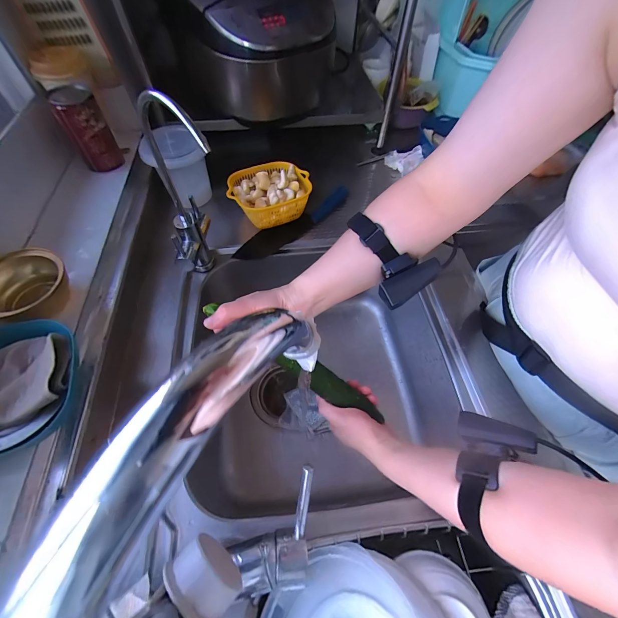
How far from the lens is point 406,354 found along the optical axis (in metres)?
0.584

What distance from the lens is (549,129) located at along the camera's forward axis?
227 mm

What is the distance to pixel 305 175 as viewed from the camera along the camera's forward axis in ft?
1.843

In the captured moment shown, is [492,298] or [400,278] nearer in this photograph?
[400,278]

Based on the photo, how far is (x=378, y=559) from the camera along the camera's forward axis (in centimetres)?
30.9

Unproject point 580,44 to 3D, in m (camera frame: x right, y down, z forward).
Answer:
(0.175, -0.171, 0.187)

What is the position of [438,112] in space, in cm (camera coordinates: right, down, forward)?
(34.8, -52.7, 77.8)

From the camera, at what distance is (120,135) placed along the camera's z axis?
2.130 ft

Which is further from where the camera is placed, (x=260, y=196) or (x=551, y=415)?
(x=260, y=196)

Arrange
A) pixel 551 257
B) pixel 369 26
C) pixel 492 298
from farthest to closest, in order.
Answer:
pixel 369 26 > pixel 492 298 > pixel 551 257

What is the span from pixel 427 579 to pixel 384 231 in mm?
377

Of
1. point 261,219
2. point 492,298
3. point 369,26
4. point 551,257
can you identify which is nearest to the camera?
point 551,257

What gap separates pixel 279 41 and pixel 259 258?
0.364 m

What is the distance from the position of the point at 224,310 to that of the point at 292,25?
53.0cm

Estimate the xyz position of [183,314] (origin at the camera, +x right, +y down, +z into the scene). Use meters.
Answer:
(-0.222, 0.010, 0.509)

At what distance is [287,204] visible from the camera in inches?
20.29

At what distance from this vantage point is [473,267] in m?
0.527

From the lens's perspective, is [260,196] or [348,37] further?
[348,37]

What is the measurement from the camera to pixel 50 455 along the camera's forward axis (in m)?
0.302

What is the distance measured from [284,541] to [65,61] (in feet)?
2.556

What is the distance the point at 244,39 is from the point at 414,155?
0.417m

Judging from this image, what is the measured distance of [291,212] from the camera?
544 mm

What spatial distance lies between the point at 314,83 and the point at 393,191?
1.562 ft
